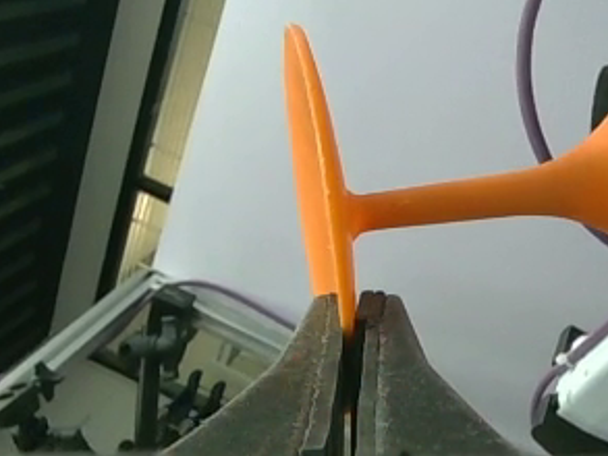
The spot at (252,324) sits 108.1 cm from the camera.
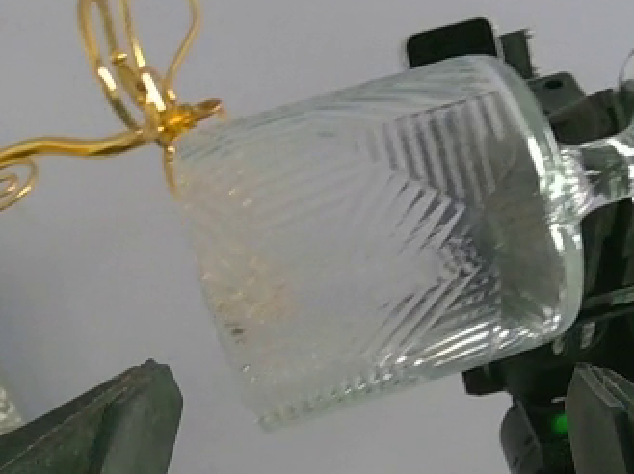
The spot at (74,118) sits 72.8 cm from the camera.
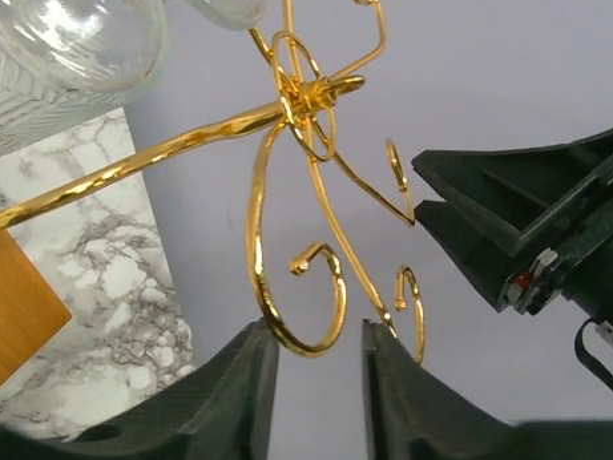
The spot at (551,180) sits 26.4 cm from the camera.
